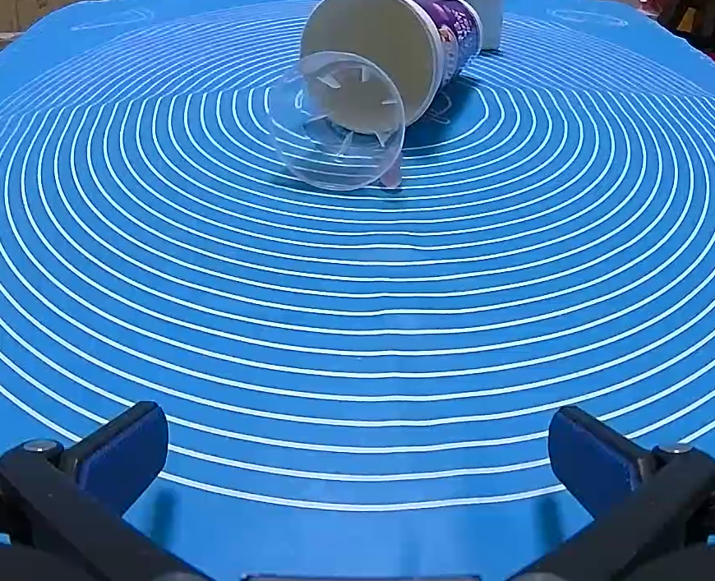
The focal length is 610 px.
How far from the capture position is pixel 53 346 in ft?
0.65

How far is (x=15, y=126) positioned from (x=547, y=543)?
372mm

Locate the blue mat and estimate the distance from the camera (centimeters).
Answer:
(362, 303), 21.9 centimeters

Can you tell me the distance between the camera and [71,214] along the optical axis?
0.26m

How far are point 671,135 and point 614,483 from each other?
30.5 cm

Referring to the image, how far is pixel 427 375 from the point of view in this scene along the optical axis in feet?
0.63

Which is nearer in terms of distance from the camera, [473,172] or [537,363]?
[537,363]

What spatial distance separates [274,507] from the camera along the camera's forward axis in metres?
0.16

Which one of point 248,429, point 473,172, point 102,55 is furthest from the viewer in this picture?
point 102,55

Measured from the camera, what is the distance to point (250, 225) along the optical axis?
256mm

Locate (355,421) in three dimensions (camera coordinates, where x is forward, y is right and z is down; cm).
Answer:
(17.9, -0.1, 3.9)

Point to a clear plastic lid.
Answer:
(341,131)

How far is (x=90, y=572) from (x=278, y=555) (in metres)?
0.09

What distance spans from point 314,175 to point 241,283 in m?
0.08

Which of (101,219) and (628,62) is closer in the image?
(101,219)

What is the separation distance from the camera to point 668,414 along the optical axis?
0.18 m

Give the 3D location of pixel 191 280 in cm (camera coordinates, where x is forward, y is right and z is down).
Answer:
(22.8, -6.3, -0.3)

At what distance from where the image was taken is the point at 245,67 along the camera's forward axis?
0.40m

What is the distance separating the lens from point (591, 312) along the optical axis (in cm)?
21.5
